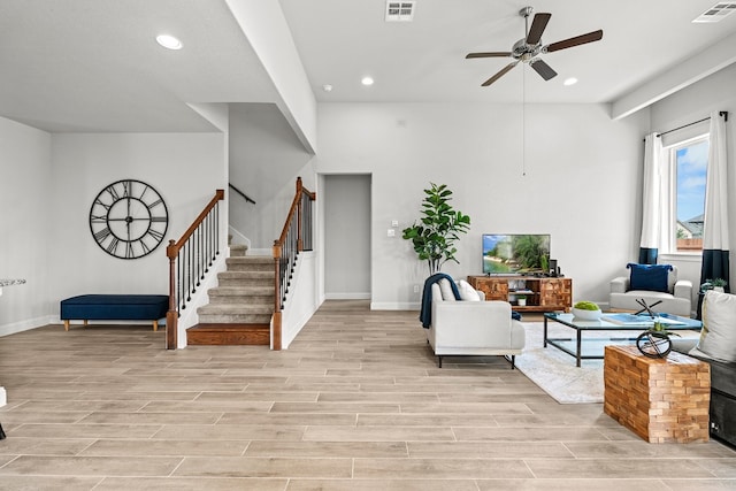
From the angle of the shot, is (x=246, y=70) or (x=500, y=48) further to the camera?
(x=500, y=48)

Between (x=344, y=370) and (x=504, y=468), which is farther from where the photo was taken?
(x=344, y=370)

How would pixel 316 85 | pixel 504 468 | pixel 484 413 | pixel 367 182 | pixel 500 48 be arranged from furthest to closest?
pixel 367 182 → pixel 316 85 → pixel 500 48 → pixel 484 413 → pixel 504 468

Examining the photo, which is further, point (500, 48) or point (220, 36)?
point (500, 48)

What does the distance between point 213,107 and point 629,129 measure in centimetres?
699

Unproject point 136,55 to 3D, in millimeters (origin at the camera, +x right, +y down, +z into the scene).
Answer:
(-1995, -1633, 3580)

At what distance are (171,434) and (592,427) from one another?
265cm

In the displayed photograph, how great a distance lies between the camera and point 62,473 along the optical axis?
214 centimetres

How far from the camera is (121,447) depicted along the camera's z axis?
240 cm

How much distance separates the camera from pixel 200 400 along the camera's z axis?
10.2 ft

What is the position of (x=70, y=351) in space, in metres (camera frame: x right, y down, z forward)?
(-3.25, 1.16, 4.55)

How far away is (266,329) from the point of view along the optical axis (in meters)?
4.83

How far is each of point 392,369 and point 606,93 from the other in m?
6.09

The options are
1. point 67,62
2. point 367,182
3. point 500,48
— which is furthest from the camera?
point 367,182

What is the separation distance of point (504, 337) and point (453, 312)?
53cm

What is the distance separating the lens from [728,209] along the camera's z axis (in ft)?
18.5

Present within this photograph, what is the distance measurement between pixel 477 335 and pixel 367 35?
3.67 meters

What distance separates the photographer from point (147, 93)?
4.56 m

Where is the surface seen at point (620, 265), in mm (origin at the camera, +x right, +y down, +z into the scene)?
(4505, 349, 7422)

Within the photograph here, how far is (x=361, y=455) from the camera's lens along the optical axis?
231 centimetres

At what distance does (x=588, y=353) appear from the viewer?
4.23 metres

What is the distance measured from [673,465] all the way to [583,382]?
4.31ft

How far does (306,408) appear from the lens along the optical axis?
9.73ft
